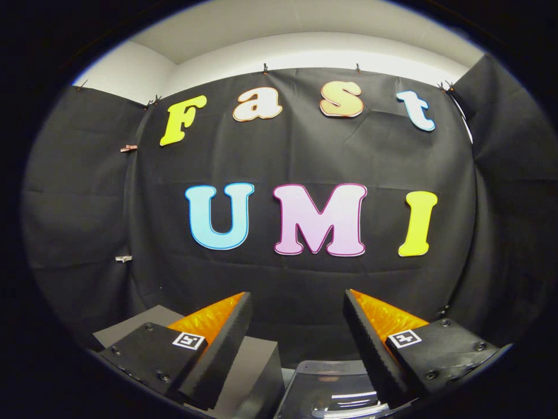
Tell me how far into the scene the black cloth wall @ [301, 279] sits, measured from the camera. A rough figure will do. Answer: 734 mm
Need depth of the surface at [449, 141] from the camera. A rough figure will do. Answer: 604 mm
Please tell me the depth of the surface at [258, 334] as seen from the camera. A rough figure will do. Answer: 764 mm
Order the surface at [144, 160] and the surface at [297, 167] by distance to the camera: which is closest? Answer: the surface at [297, 167]
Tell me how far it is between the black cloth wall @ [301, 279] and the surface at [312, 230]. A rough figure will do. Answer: 243 mm
